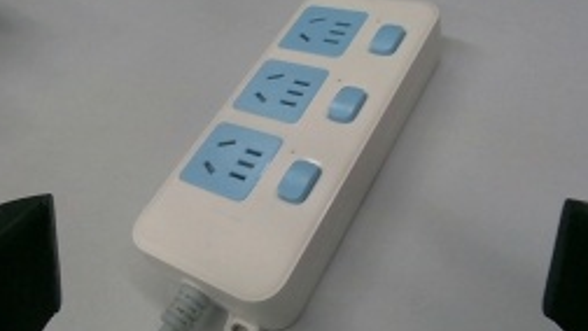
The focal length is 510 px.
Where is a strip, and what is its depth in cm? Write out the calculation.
Location: (297, 148)
Edges: (169, 177), (326, 269)
Span in the image = sqrt((326 - 169)^2 + (269 - 177)^2) = 182 px
Real span ≈ 7.5 cm
Distance = focal length * real span / span in the image = 510 * 7.5 / 182 = 21.0 cm
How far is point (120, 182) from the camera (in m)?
0.263
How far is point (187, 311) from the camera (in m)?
0.185
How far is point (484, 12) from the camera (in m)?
0.263
